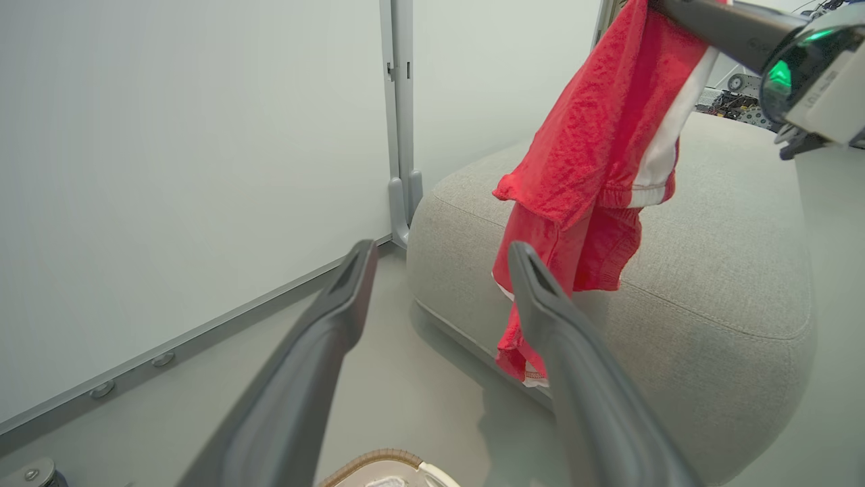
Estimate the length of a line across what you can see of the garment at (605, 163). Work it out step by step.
Actual size ≈ 10.3 cm
Edge pixels: (542, 126), (667, 199)
Size in the image = √((667 - 542)² + (199 - 126)²) = 145 px
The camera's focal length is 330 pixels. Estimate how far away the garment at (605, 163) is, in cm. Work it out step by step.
Depth = focal length × actual size / size in the image = 330 × 10.3 / 145 = 23.4 cm
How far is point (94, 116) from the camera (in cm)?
40.6
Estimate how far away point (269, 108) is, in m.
0.563
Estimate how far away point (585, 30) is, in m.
1.231
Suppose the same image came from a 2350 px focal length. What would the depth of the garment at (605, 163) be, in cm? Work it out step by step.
Depth = focal length × actual size / size in the image = 2350 × 10.3 / 145 = 166.9 cm
